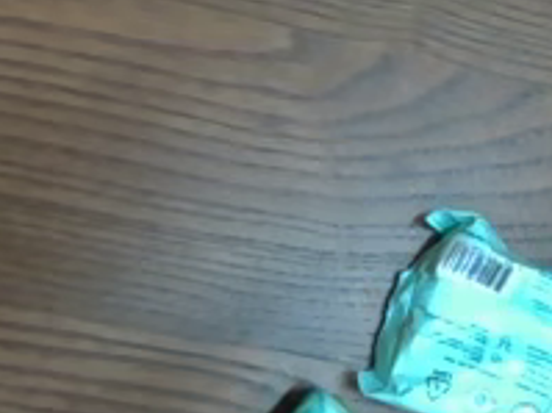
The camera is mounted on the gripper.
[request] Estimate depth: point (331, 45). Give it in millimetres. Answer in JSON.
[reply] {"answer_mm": 351}
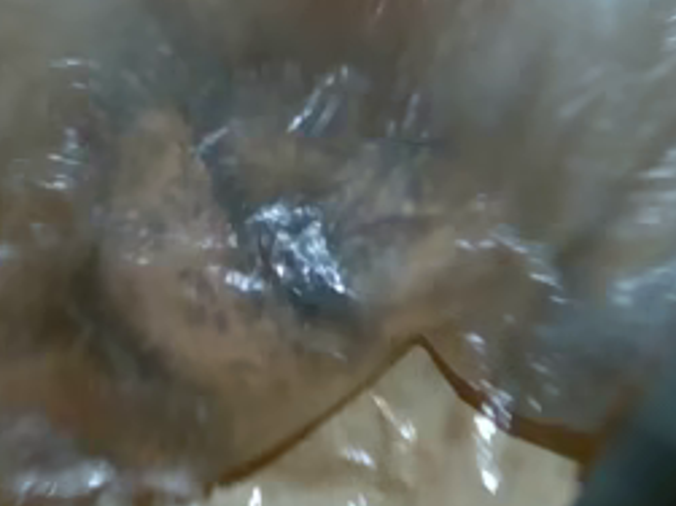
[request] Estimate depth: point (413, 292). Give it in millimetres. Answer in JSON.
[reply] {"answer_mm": 106}
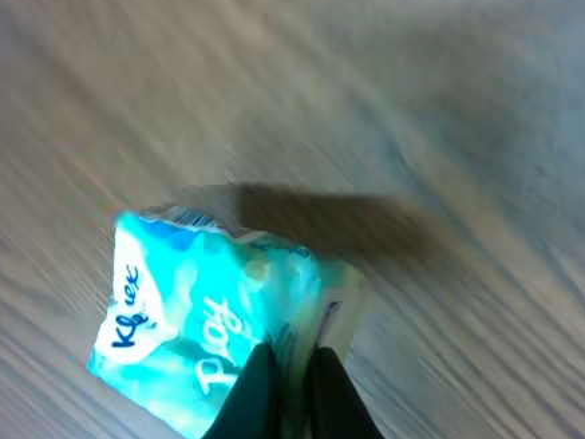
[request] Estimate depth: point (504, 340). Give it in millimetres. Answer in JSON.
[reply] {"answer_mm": 140}
